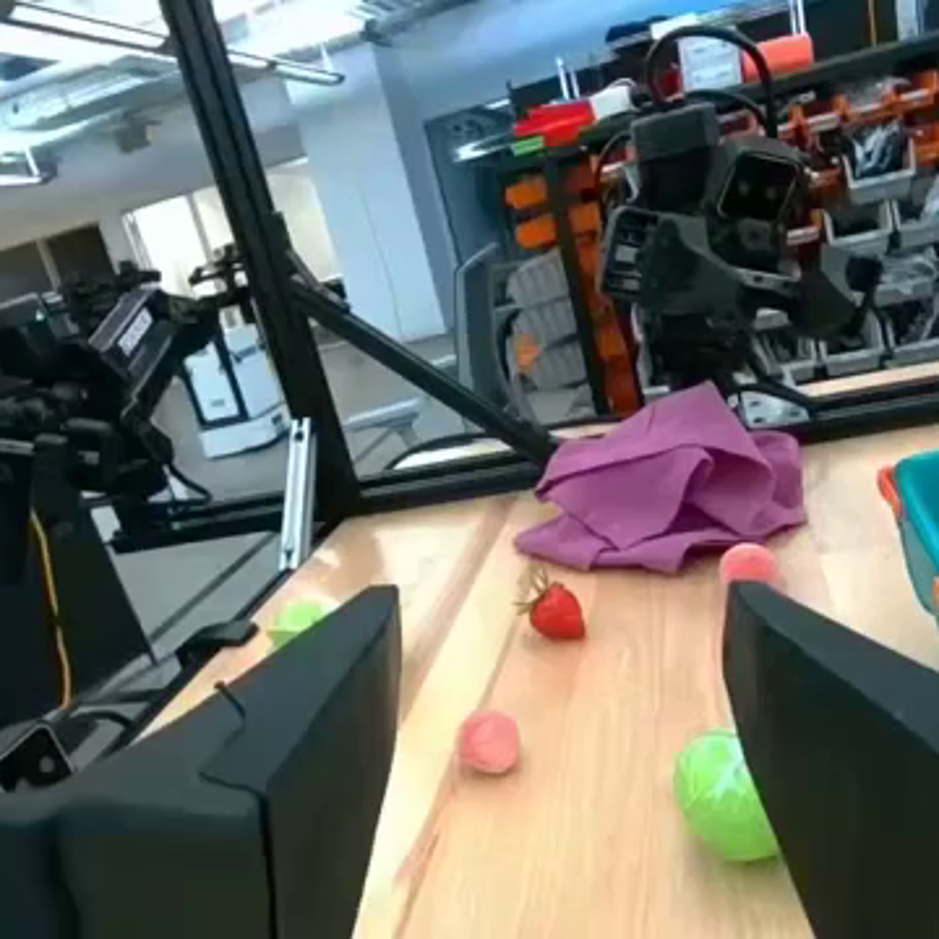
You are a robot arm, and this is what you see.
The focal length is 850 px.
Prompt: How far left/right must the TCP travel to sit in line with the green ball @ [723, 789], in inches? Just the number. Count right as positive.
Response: 3.1

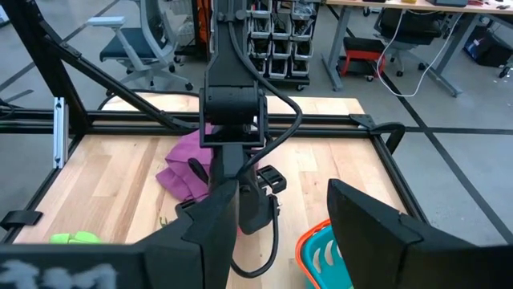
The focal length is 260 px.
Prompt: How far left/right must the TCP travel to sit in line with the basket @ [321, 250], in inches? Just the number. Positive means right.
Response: 3.6

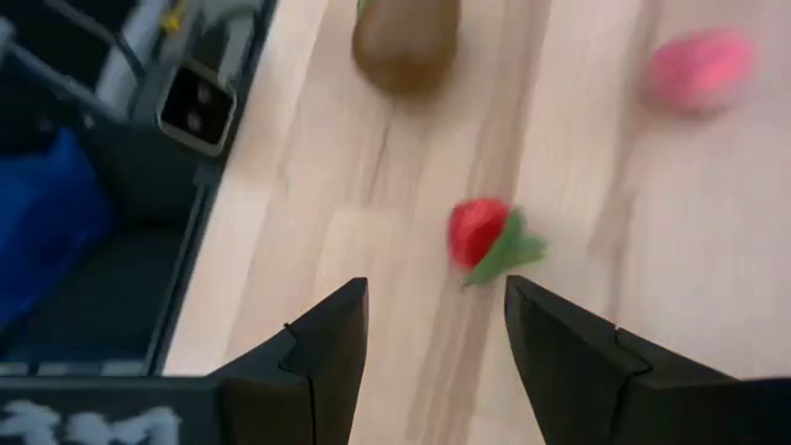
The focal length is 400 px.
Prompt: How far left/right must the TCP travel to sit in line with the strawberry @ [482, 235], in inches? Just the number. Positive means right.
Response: 0.9

